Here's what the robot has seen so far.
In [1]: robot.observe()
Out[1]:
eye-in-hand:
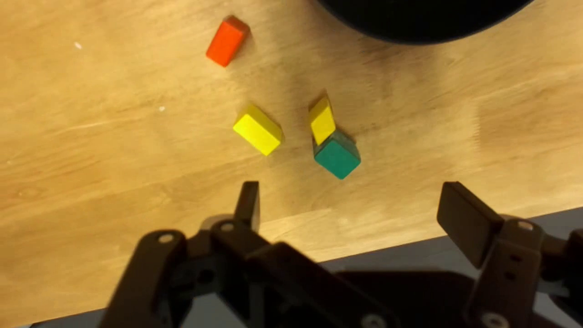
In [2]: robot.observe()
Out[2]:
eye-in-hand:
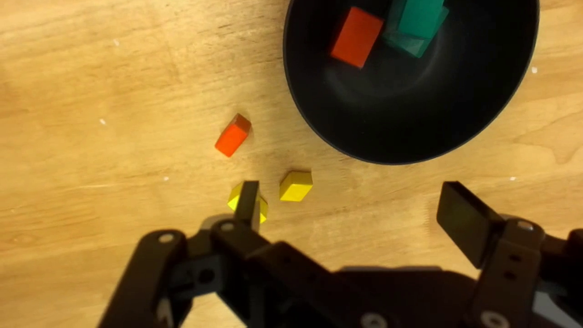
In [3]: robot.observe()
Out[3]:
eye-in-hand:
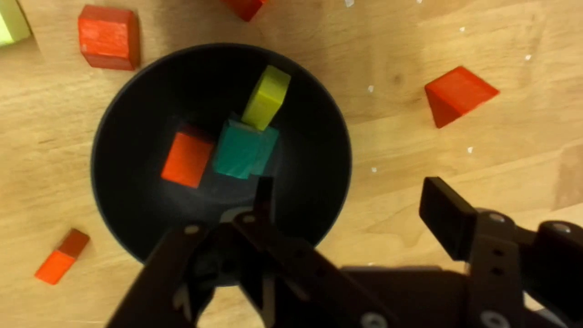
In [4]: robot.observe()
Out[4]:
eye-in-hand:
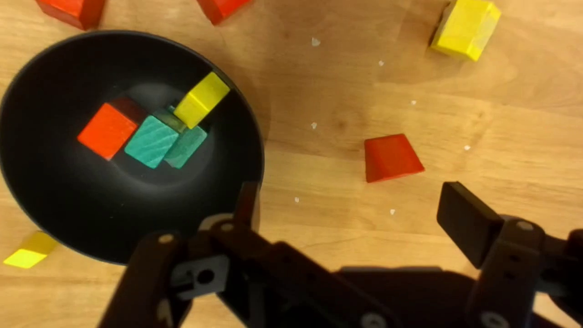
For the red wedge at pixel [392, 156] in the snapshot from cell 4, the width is 5 centimeters.
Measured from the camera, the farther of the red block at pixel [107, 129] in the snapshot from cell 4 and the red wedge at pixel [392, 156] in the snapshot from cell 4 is the red wedge.
